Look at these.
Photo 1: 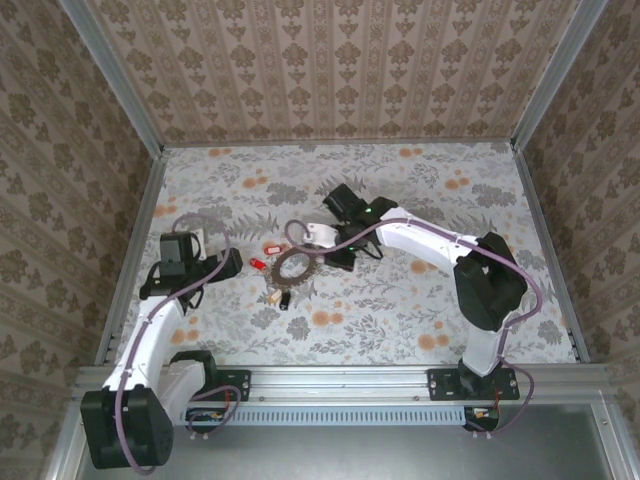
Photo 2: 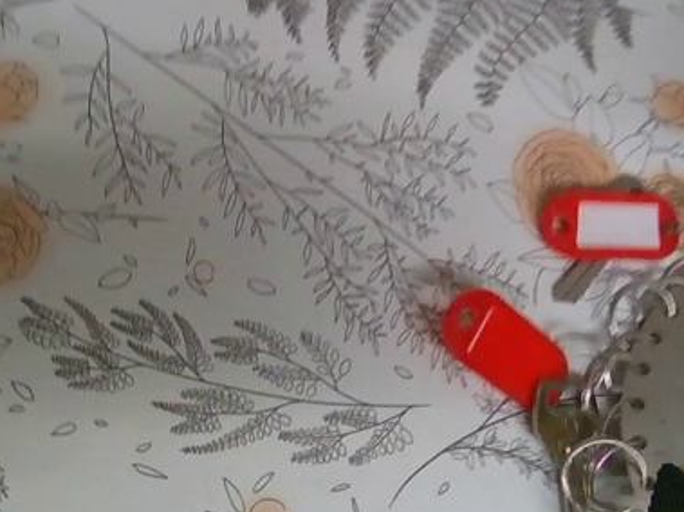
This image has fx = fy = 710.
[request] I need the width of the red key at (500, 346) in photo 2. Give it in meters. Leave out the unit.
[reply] 0.021
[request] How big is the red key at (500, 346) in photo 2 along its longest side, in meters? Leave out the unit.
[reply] 0.036
